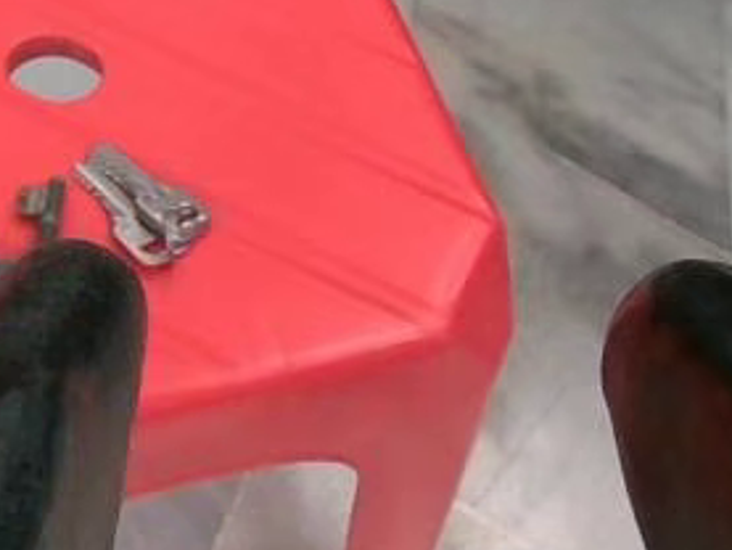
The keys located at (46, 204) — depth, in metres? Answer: ~0.328 m
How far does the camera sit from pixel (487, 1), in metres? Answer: ~1.073 m
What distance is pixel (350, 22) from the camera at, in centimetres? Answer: ~40.0 cm
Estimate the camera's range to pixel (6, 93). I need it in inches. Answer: ~13.9 in
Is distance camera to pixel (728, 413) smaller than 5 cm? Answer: No
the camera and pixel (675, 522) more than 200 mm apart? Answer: No
